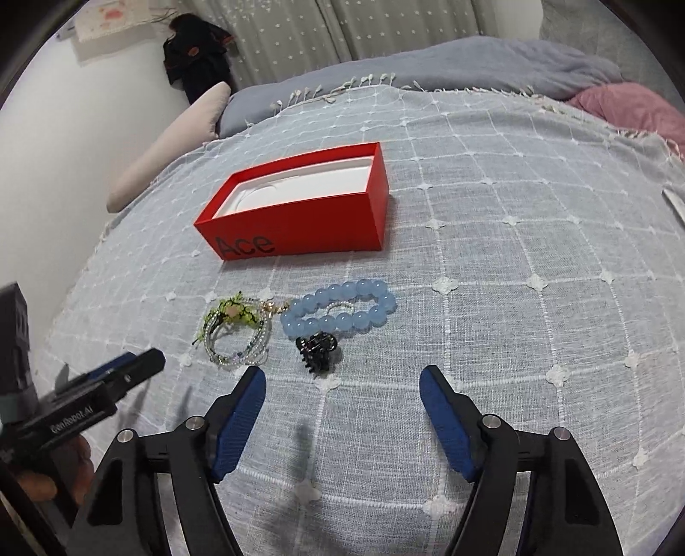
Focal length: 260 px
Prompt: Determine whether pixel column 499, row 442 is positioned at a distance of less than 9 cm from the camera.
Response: yes

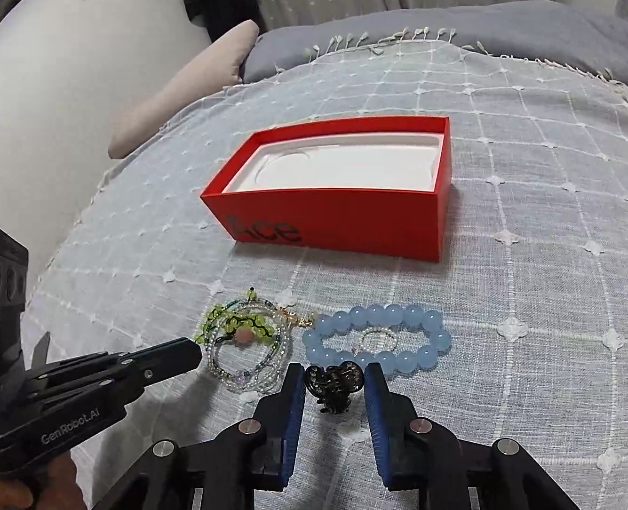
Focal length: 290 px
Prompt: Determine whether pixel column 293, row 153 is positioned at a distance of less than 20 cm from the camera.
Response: no

